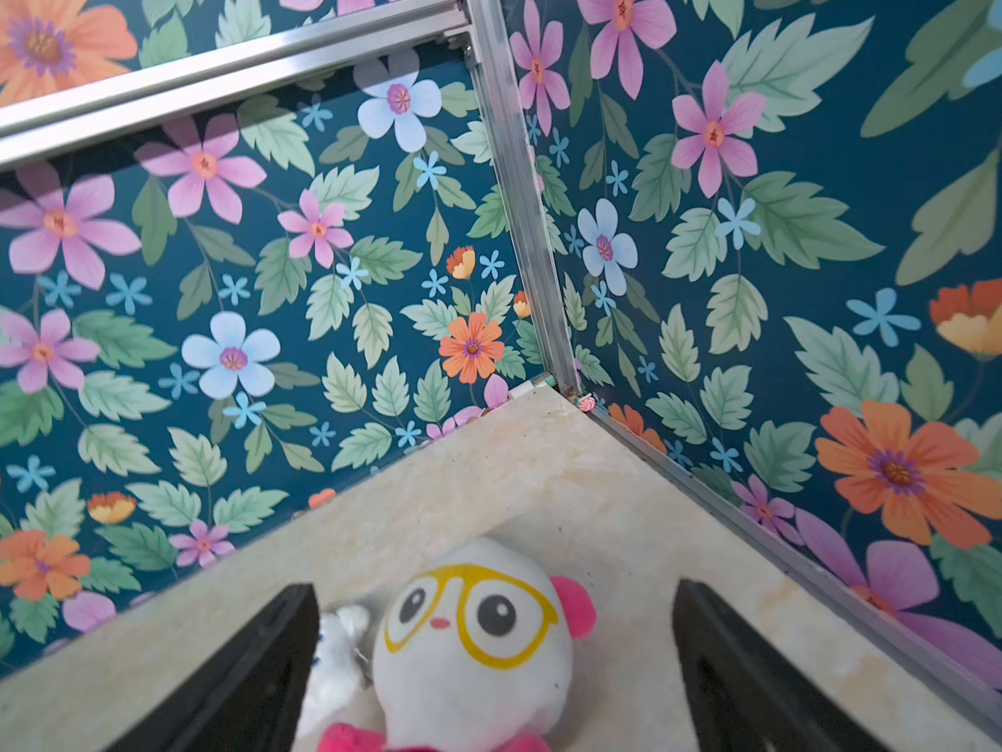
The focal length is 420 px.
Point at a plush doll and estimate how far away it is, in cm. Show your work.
Pixel: (483, 625)
Edge pixels: (378, 632), (557, 721)
Apparent size = sqrt((557 - 378)^2 + (721 - 632)^2) = 200 px
True size ≈ 10.9 cm
Distance = focal length * true size / apparent size = 420 * 10.9 / 200 = 22.9 cm
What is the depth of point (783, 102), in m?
0.22
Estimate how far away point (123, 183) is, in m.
0.35
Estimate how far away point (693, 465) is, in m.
0.41
